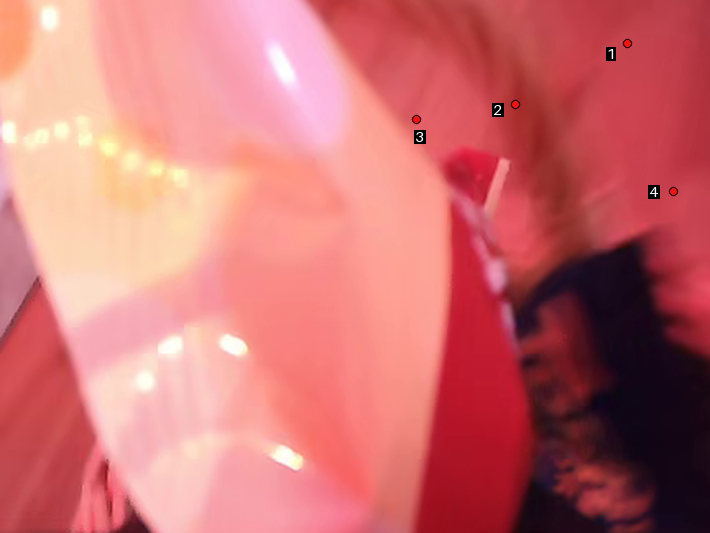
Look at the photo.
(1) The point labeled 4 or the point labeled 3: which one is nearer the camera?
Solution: the point labeled 4
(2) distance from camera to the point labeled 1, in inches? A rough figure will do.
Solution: 16 inches
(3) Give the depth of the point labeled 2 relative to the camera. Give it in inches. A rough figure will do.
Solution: 16 inches
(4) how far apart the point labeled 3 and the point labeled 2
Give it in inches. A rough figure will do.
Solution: 2 inches
